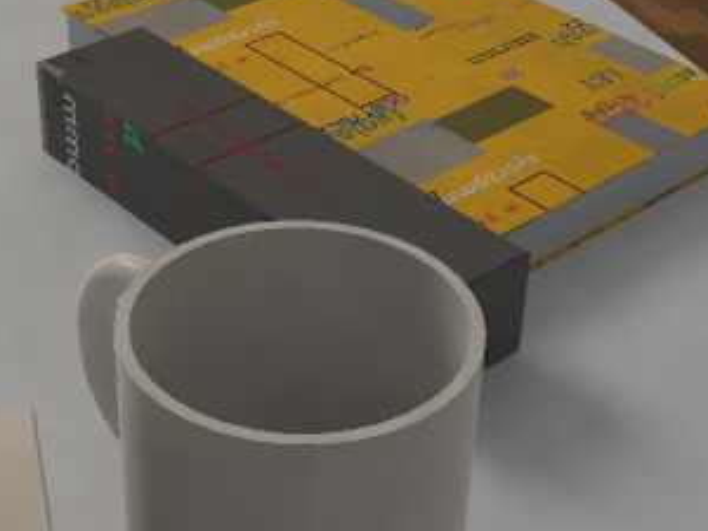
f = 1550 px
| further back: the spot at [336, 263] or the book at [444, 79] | book at [444, 79] |
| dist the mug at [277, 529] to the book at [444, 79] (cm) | 29 |
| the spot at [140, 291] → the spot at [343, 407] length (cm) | 7 |
